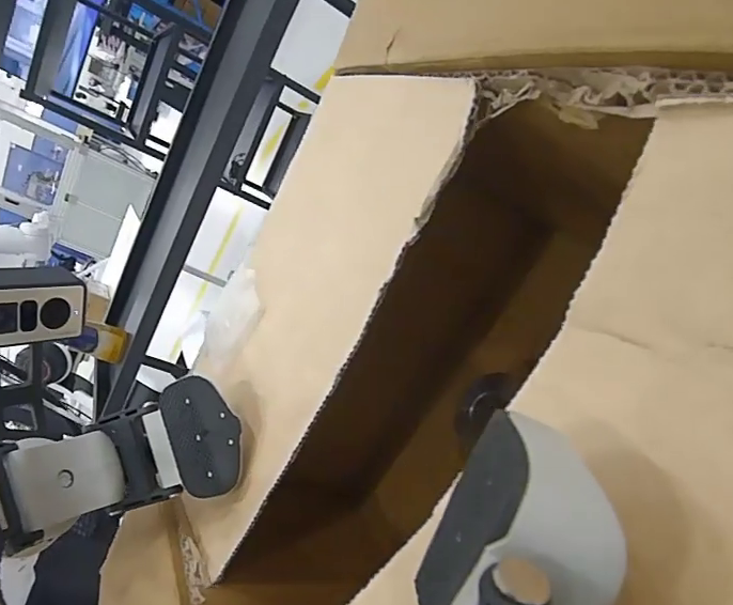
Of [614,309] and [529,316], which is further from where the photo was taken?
[529,316]

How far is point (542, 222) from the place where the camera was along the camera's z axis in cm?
33.2

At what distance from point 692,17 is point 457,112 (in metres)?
0.074

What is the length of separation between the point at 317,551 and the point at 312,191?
196 millimetres

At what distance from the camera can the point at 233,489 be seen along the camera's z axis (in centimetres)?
22.7

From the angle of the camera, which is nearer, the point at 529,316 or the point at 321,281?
the point at 321,281

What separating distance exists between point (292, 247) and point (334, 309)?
0.191ft

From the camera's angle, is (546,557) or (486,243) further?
(486,243)

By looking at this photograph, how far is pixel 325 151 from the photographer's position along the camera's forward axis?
0.251 m

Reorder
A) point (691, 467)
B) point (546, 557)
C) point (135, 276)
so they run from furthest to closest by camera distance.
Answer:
point (135, 276)
point (691, 467)
point (546, 557)

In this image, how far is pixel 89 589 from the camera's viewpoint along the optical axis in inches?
30.45

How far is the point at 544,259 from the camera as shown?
1.109 ft

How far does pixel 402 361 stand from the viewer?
13.82 inches

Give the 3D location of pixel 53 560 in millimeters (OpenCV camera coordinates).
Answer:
(-556, 464, 779)

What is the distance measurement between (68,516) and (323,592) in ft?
0.443

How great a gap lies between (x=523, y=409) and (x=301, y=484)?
0.779ft

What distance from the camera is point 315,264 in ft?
0.750

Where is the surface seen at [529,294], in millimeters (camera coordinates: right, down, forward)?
(96, -2, 337)

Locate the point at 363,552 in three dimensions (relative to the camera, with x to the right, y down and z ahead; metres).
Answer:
(0.000, 0.153, 0.303)

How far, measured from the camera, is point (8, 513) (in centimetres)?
18.8

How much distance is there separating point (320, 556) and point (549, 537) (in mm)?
232

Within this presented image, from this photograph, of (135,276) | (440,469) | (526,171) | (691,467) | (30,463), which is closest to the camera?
(691,467)

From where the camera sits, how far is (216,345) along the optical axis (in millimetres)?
282
